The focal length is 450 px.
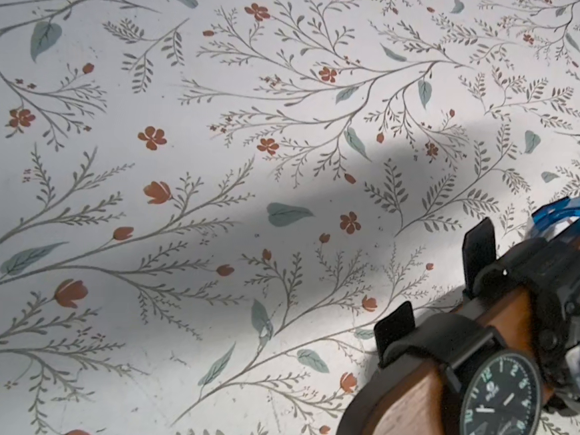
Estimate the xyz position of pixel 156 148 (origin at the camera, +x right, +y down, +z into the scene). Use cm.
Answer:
(-8.2, -4.2, 34.3)

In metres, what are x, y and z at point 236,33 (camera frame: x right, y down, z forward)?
(-0.036, -0.137, 0.398)

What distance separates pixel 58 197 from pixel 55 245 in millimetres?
30

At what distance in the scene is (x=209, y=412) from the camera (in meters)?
0.274

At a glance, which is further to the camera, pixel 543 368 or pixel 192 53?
pixel 192 53

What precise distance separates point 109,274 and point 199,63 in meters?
0.163

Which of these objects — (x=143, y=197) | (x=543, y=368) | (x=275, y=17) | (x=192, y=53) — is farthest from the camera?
(x=275, y=17)

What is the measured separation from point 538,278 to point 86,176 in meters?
0.278

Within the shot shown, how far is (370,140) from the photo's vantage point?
0.374 m

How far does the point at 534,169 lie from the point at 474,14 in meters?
0.186

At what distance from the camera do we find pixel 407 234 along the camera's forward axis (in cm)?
34.0

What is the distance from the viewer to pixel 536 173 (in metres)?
0.388

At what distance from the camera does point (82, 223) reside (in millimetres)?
315

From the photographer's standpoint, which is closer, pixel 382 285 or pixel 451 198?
pixel 382 285

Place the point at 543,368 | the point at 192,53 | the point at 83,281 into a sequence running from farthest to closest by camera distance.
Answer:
the point at 192,53 → the point at 83,281 → the point at 543,368

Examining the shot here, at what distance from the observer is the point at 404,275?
32.5cm

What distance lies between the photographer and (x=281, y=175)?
347 mm

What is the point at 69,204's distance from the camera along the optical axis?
31.9cm

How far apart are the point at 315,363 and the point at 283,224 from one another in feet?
0.306

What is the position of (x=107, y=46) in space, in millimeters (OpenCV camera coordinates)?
(-117, -110, 372)

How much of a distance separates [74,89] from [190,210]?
0.106m

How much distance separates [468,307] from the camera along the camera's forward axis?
16.2 centimetres

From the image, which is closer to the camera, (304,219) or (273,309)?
(273,309)
